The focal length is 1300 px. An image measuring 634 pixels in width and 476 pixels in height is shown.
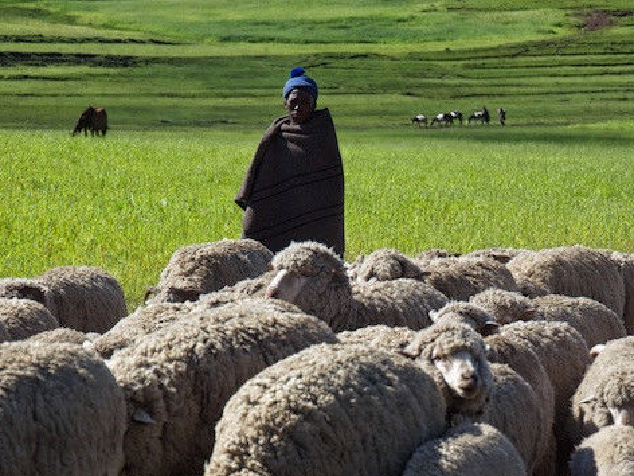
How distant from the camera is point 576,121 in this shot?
5841 cm

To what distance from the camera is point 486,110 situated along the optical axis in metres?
57.8

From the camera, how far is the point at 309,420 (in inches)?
311

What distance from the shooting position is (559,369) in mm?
10887

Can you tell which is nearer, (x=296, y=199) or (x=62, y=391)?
(x=62, y=391)

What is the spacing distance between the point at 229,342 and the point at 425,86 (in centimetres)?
6386

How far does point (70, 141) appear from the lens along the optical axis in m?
38.6

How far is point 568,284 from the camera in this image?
592 inches

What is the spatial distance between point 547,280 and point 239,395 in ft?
24.1

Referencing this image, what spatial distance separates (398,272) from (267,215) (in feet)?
7.61

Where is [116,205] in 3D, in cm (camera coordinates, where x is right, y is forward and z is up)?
(-373, 2401, 61)

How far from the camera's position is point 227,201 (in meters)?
25.8

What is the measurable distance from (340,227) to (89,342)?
5.62 meters

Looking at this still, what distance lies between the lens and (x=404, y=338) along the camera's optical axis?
33.0 feet

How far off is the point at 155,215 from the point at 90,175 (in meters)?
6.91

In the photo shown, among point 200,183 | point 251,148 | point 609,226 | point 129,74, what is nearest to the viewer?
point 609,226

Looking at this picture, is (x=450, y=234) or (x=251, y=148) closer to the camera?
(x=450, y=234)

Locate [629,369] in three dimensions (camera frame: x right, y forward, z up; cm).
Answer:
(240, 1005, -101)

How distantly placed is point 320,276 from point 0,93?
53227mm

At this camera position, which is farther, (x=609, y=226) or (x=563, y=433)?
(x=609, y=226)

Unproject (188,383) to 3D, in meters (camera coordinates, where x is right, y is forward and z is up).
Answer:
(-0.89, 8.92, -1.01)

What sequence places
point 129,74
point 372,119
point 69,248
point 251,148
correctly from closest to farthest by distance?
point 69,248 < point 251,148 < point 372,119 < point 129,74

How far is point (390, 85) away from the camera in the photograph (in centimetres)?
7255
